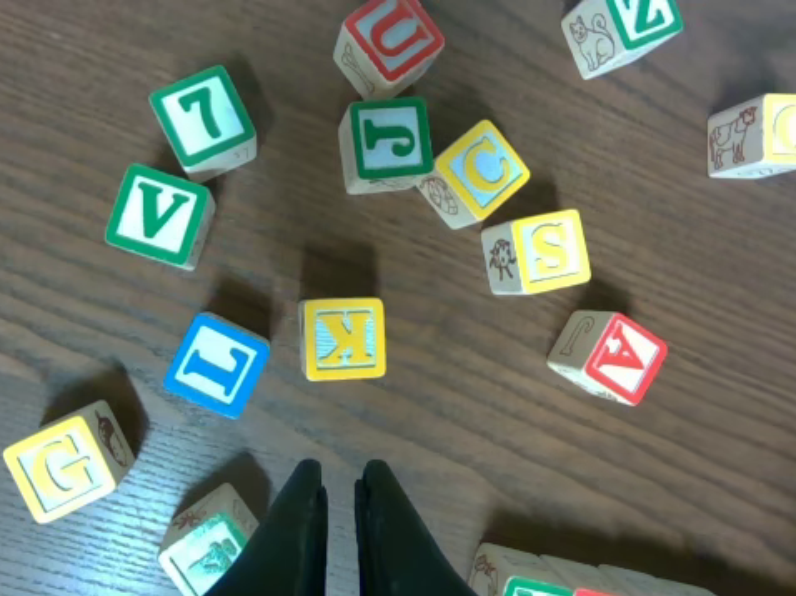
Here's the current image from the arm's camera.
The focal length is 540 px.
In reality, the yellow cube near <342, 323> is three centimetres wide.
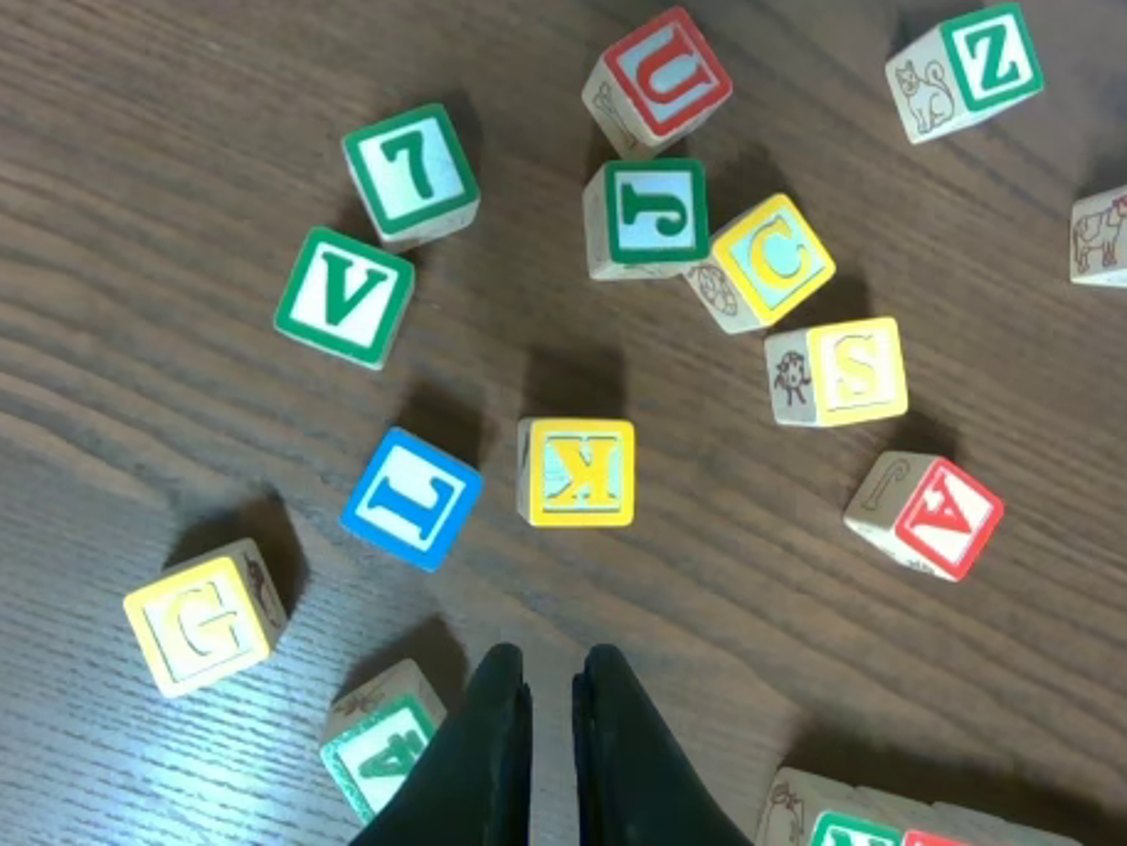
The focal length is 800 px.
In reality, the green-framed cube near <351, 282> is three centimetres wide.
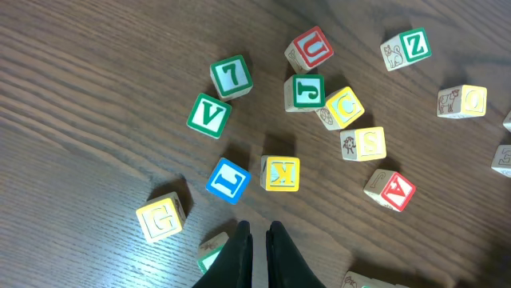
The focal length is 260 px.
In reality, the block near <309, 50> is four centimetres wide.
